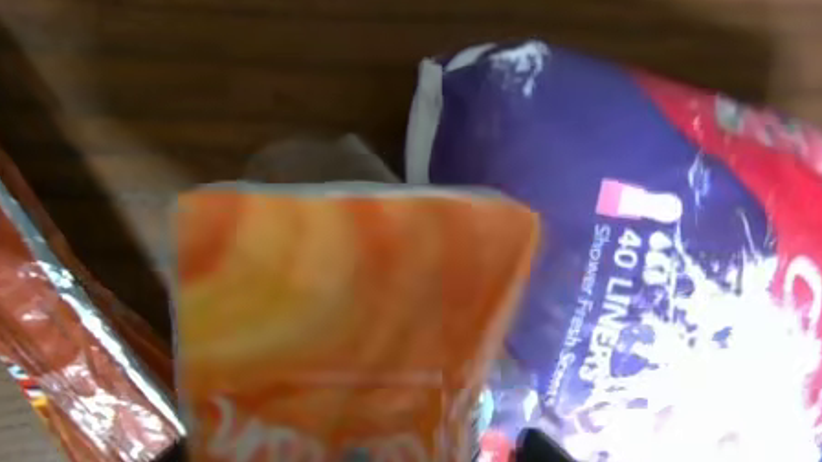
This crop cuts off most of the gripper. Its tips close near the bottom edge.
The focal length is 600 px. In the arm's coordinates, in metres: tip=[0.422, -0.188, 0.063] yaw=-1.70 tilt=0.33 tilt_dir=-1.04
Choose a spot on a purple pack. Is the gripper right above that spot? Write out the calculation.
Purple pack: at (685, 288)
Spot straight below the gripper: (351, 460)
Error right in the image ≈ 0.063 m
Error up in the image ≈ 0.023 m
Image right, in the arm's axes = (cos(yaw), sin(yaw)) = (cos(-1.70), sin(-1.70)) = (-0.129, -0.992)
Image up, in the arm's axes = (-sin(yaw), cos(yaw)) = (0.992, -0.129)
Move = error right × image right + error up × image up = 0.063 × (-0.129, -0.992) + 0.023 × (0.992, -0.129) = (0.015, -0.065) m
Goal = tip + move = (0.422, -0.188) + (0.015, -0.065) = (0.437, -0.253) m
Distance to move = √(0.015² + (-0.065)²) = 0.067 m
Lined up (within 0.02 m)? 0.067 ≥ 0.02, so no
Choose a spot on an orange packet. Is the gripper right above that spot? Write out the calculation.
Orange packet: at (345, 360)
Spot straight below the gripper: (351, 460)
Error right in the image ≈ -0.005 m
Error up in the image ≈ 0.025 m
Image right, in the arm's axes = (cos(yaw), sin(yaw)) = (cos(-1.70), sin(-1.70)) = (-0.129, -0.992)
Image up, in the arm's axes = (-sin(yaw), cos(yaw)) = (0.992, -0.129)
Move = error right × image right + error up × image up = -0.005 × (-0.129, -0.992) + 0.025 × (0.992, -0.129) = (0.025, 0.002) m
Goal = tip + move = (0.422, -0.188) + (0.025, 0.002) = (0.447, -0.186) m
Distance to move = √(0.025² + 0.002²) = 0.025 m
Lined up (within 0.02 m)? 0.025 ≥ 0.02, so no
